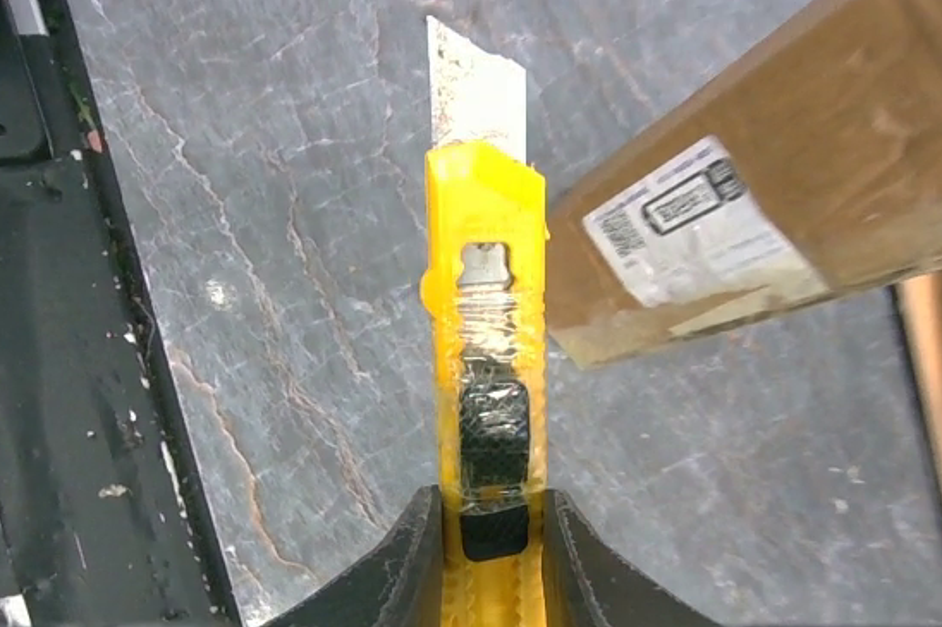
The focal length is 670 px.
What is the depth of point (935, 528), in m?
0.460
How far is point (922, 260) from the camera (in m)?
0.181
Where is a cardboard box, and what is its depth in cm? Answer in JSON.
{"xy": [875, 148], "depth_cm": 16.6}
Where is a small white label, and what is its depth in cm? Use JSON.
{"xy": [685, 236], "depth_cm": 23.0}
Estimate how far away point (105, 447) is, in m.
0.261
